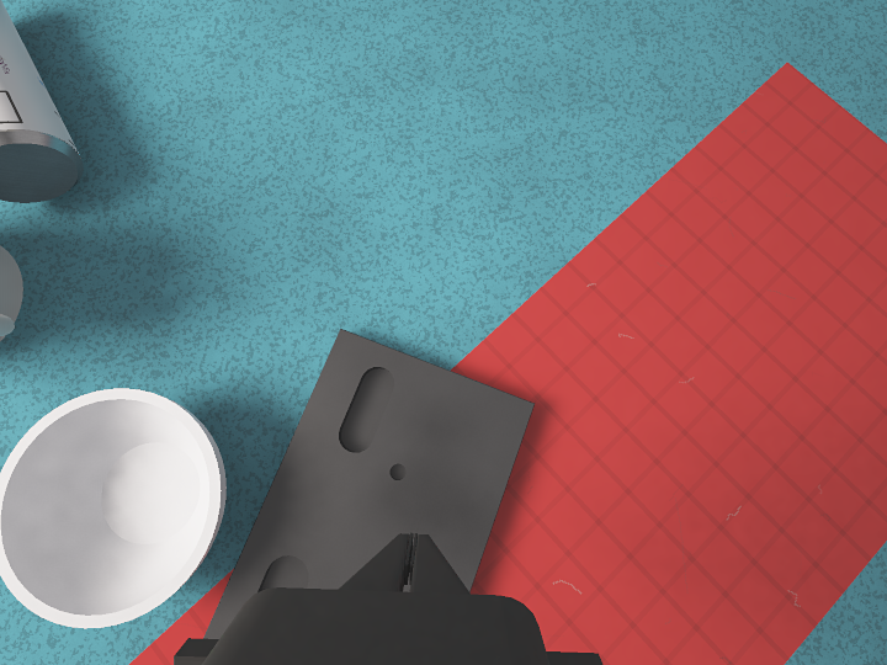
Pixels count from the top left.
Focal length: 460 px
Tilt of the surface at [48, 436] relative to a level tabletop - 77 deg
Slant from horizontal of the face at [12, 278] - 84 deg
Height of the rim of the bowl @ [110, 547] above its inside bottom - 3.2 cm
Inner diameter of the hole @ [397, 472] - 0.8 cm
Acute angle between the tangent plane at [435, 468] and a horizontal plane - 0 deg
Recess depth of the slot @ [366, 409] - 0.7 cm
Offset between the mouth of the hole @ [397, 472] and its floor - 0.3 cm
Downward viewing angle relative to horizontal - 78 deg
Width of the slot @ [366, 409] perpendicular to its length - 1.8 cm
